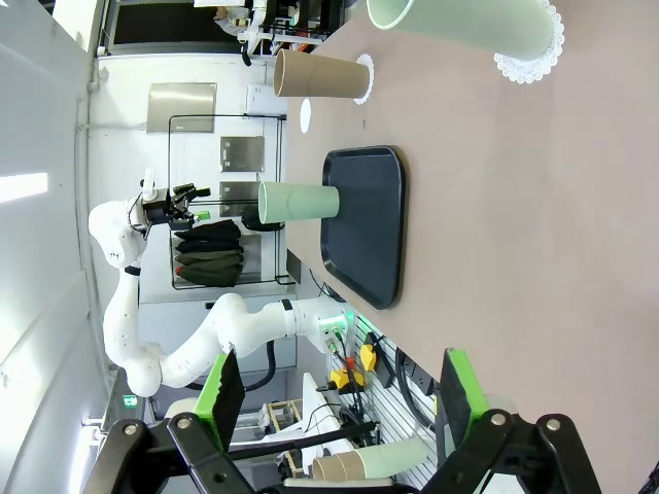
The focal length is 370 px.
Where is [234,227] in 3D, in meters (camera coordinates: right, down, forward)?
(-1.119, -0.382, 4.211)

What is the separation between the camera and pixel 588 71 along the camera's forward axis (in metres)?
0.232

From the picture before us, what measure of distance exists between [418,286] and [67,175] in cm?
399.4

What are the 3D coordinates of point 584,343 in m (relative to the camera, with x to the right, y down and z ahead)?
(0.219, 0.071, 0.265)

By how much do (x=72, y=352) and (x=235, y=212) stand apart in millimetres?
2468

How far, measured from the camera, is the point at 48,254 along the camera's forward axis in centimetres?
271.6

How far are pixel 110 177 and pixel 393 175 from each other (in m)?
4.277

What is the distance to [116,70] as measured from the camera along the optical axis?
3501mm

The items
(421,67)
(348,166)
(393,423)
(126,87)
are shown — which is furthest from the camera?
(126,87)

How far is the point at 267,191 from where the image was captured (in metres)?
0.706

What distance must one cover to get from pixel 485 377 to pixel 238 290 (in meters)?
4.249

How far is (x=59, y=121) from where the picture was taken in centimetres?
274.8

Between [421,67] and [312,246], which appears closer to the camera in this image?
[421,67]

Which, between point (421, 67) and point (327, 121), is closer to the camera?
point (421, 67)

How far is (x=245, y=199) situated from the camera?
435.5cm

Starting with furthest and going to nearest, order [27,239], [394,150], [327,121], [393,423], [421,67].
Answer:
[27,239] → [393,423] → [327,121] → [394,150] → [421,67]

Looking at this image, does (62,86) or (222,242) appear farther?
(222,242)

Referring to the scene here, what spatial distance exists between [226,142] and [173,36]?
1.572 metres

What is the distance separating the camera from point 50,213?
9.056 ft

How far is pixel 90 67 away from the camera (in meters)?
3.268

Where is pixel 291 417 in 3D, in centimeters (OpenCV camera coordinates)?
(-40.9, 163.5, 366.2)

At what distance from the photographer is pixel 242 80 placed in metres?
4.033

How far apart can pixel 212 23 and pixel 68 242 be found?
3086 mm
